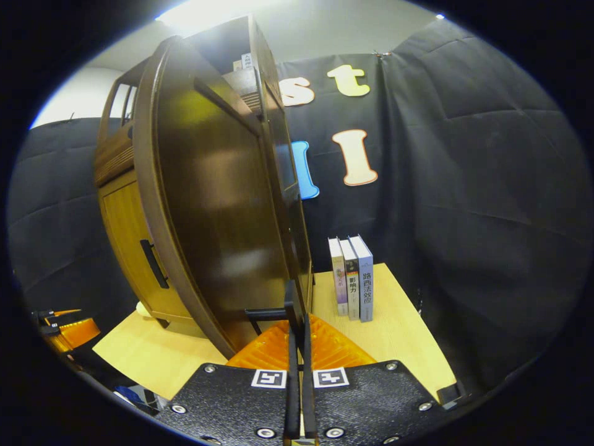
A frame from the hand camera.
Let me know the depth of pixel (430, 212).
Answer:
Roughly 601mm
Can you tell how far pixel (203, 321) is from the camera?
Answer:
Roughly 111mm
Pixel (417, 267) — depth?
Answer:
Roughly 737mm
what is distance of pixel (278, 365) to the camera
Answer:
Roughly 77mm
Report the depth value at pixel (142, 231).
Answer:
Roughly 378mm
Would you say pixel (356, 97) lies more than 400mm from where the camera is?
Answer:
Yes
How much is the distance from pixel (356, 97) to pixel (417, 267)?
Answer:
Roughly 964mm
